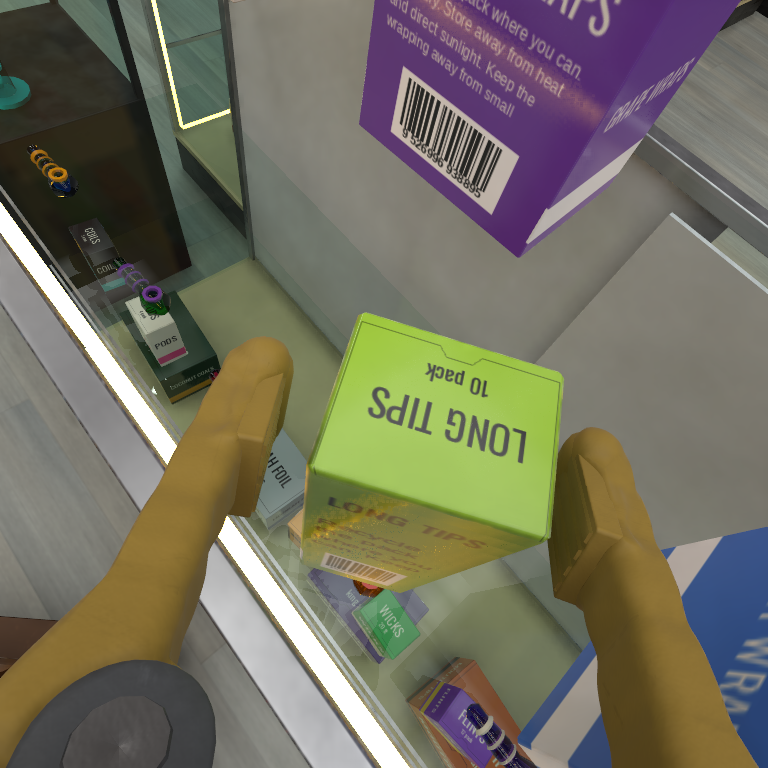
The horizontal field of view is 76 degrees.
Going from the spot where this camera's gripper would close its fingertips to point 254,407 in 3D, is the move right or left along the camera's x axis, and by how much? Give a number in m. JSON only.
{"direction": "left", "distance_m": 0.038}

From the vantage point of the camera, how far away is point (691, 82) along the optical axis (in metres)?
2.439

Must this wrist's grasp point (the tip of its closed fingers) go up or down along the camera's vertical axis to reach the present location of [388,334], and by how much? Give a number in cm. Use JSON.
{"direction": "up", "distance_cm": 2.4}

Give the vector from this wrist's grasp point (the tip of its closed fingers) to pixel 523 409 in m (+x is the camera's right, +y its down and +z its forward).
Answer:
(0.020, -0.007, -0.028)

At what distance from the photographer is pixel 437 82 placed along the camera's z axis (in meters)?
0.296

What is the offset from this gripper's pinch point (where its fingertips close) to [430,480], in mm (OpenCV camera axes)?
(-1, 6, -39)

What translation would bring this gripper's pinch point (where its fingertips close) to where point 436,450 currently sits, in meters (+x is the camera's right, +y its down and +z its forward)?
(0.000, 0.001, -0.036)

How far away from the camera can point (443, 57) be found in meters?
0.284

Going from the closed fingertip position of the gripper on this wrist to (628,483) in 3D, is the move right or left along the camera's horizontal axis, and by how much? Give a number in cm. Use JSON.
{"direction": "right", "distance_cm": 4.9}

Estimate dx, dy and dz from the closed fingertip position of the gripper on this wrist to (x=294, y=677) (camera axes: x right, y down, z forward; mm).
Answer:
(-48, 110, 71)

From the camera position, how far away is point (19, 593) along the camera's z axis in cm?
104.2

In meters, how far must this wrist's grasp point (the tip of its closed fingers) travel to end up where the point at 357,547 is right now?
0.045

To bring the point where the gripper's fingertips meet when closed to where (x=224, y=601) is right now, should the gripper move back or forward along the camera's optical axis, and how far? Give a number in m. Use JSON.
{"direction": "forward", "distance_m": 0.079}

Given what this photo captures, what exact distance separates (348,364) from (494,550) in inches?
2.09

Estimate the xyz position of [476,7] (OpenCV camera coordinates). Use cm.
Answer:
(4.8, -19.4, 25.3)

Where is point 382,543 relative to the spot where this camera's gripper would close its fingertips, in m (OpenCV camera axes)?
(-0.011, 0.031, 0.001)

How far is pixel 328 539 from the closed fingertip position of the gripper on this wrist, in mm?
48

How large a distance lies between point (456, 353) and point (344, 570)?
0.432ft

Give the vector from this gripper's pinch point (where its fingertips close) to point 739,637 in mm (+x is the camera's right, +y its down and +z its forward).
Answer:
(103, 68, 21)

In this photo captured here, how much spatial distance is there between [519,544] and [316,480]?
44 millimetres
